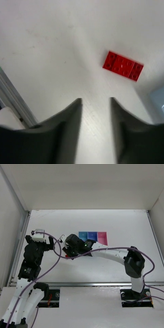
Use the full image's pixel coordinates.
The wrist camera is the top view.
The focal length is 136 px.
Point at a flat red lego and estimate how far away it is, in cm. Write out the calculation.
Position in the image: (123, 66)
Endpoints: (105, 59), (140, 73)
Span in the image = √((140 − 105)² + (73 − 59)²) = 38 px
True span ≈ 6.4 cm
Distance = focal length × true span / span in the image = 136 × 6.4 / 38 = 22.9 cm
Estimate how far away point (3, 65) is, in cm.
25.8
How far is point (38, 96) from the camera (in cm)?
26.3
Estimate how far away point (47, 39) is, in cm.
24.3
